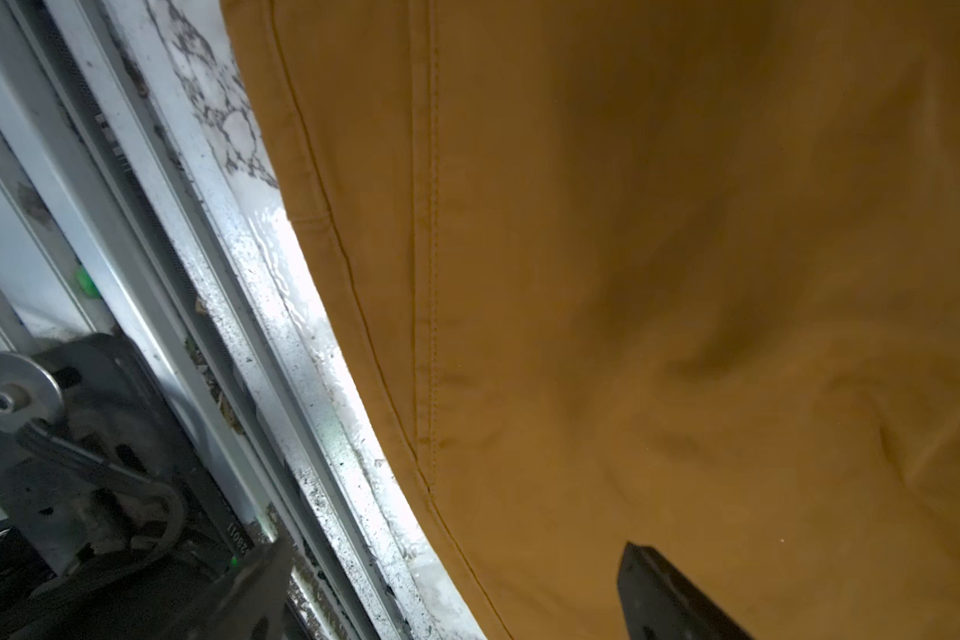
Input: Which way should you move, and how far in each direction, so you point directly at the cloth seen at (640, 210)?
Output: 0.058 metres right and 0.068 metres up
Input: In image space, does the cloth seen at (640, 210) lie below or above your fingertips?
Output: Above
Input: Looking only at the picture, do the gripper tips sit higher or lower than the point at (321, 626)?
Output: Higher
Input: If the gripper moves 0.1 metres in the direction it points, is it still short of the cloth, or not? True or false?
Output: False
